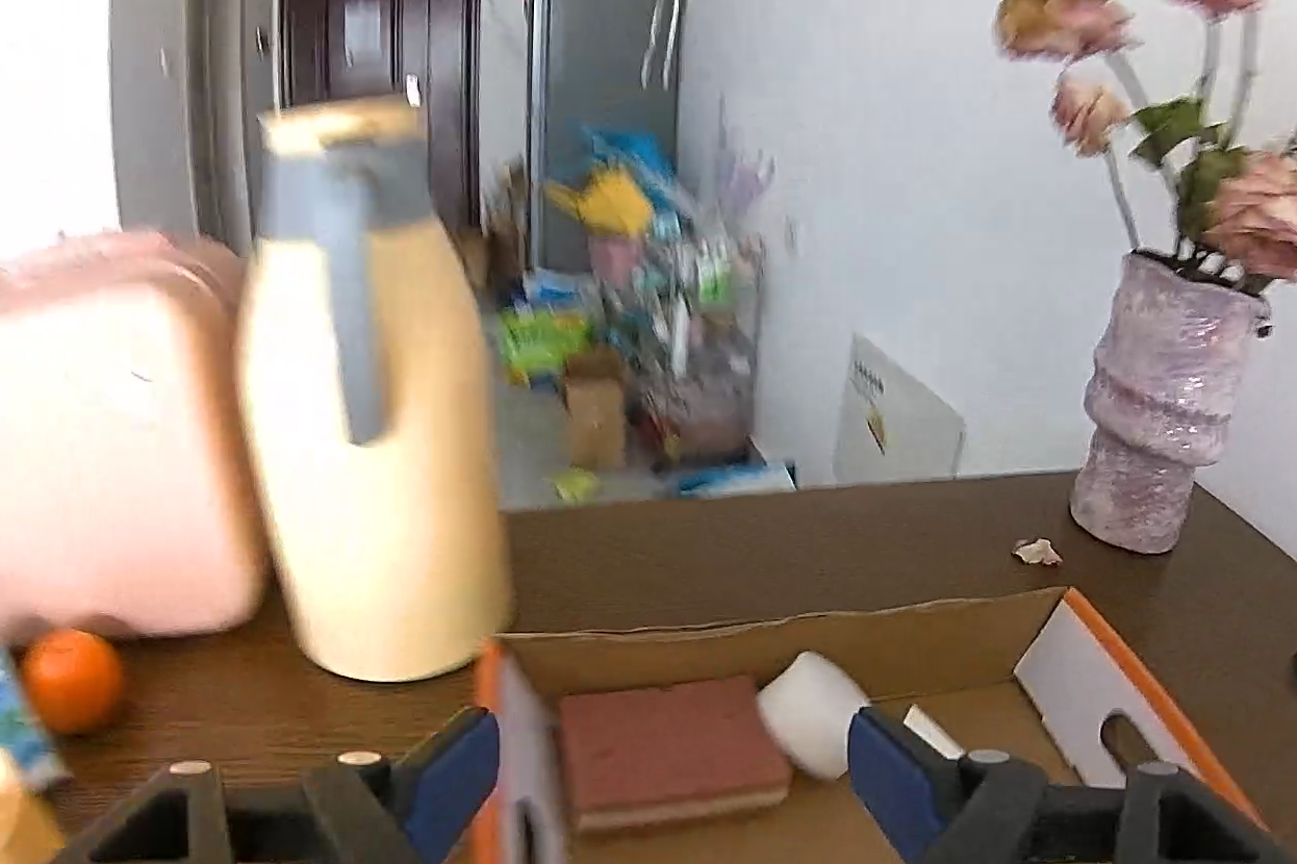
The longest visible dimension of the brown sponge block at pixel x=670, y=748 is 4.0 in.
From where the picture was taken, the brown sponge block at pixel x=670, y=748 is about 14.1 in away.
